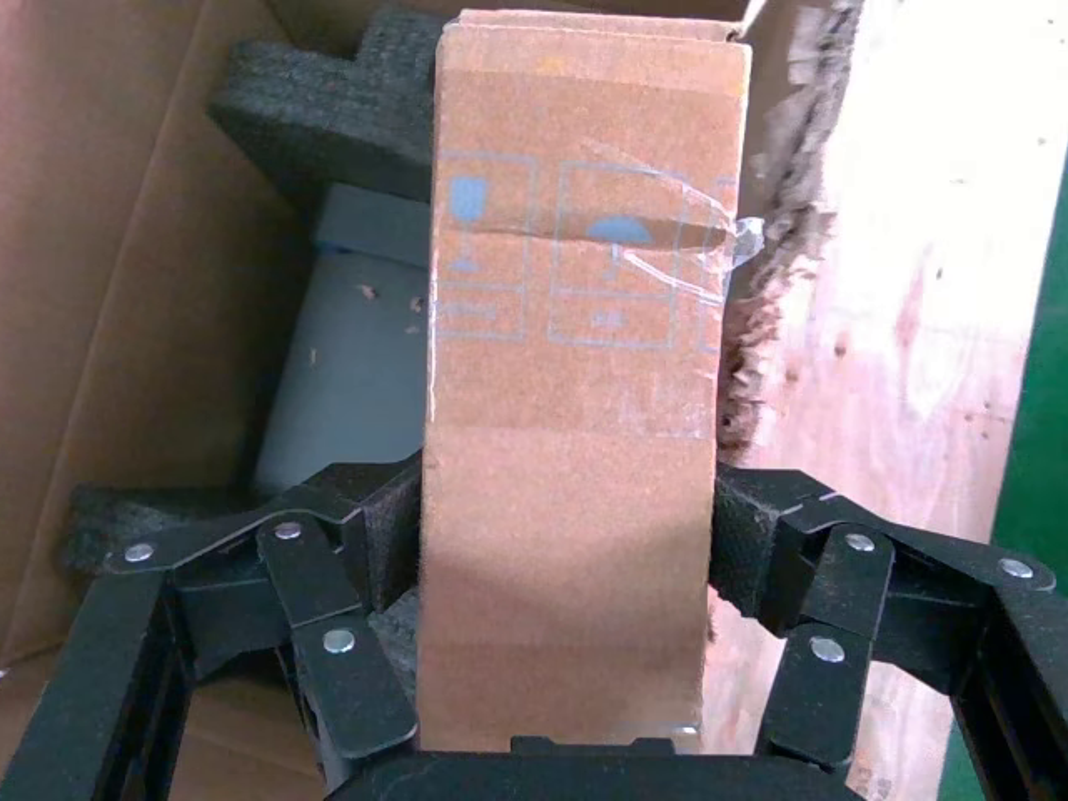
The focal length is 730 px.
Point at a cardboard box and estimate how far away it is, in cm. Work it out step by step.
Location: (589, 104)
Edge pixels: (430, 378), (715, 387)
Apparent size = √((715 − 430)² + (387 − 378)²) = 285 px
Real size ≈ 4.8 cm
Distance = focal length × real size ÷ apparent size = 730 × 4.8 ÷ 285 = 12.3 cm
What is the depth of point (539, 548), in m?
0.125
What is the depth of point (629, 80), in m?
0.119
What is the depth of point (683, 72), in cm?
11.9
